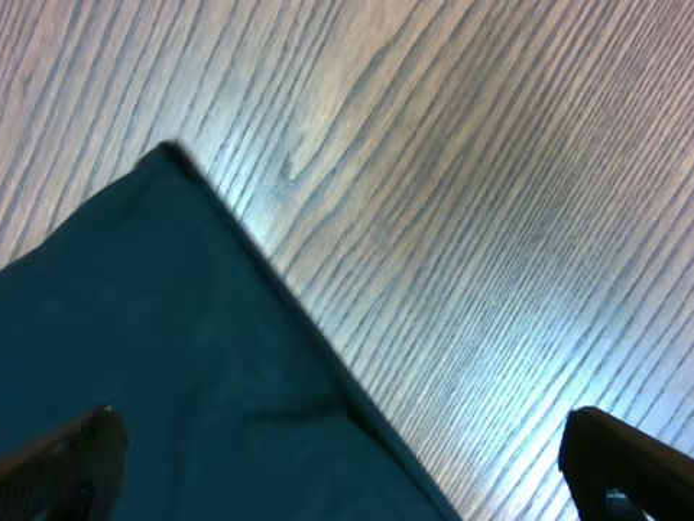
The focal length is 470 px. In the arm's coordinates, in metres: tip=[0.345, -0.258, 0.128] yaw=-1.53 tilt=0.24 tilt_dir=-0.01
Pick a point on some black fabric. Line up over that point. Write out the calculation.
Black fabric: at (142, 319)
Spot straight below the gripper: (340, 277)
Gap right in the image ~ -0.098 m
Gap up in the image ~ -0.021 m
Image right, in the arm's axes = (cos(yaw), sin(yaw)) = (cos(-1.53), sin(-1.53)) = (0.041, -0.999)
Image up, in the arm's axes = (-sin(yaw), cos(yaw)) = (0.999, 0.041)
Move = gap right * image right + gap up * image up = -0.098 * (0.041, -0.999) + (-0.021) * (0.999, 0.041) = (-0.025, 0.097) m
Goal = tip + move = (0.345, -0.258) + (-0.025, 0.097) = (0.320, -0.161) m
Distance to move = sqrt((-0.025)**2 + 0.097**2) = 0.100 m
Already lined up (within 0.02 m)? 0.100 >= 0.02, so no
